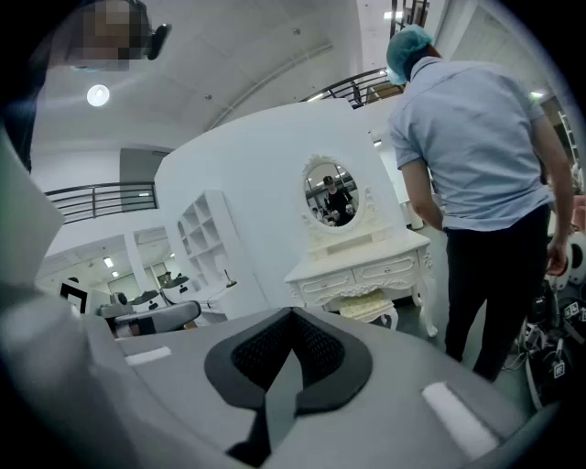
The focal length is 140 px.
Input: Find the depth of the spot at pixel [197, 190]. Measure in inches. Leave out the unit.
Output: 65.9
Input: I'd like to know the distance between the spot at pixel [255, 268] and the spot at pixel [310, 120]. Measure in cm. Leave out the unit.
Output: 164.0
